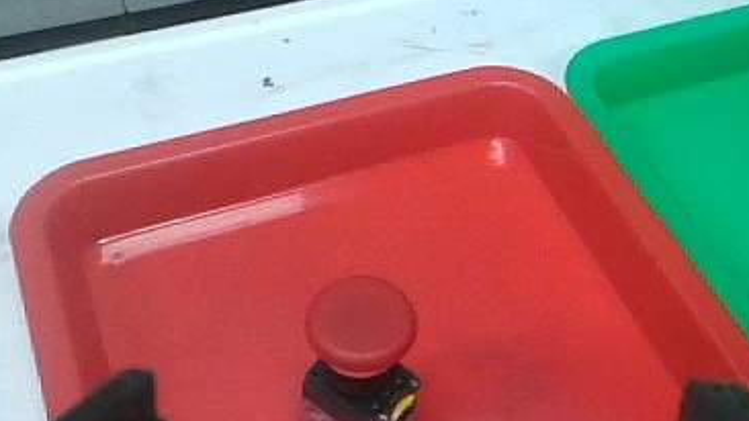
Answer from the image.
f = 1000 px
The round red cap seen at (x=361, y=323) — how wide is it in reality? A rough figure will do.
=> 4cm
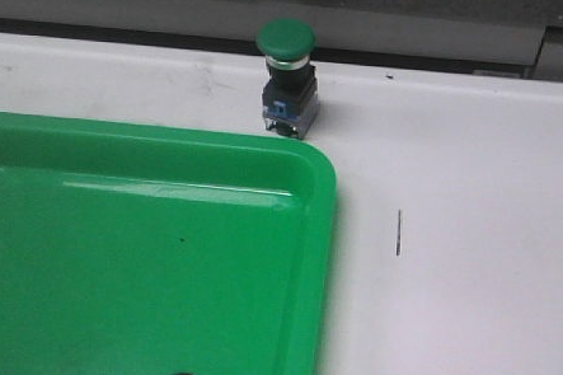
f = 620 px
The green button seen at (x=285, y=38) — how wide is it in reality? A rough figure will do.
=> 4cm
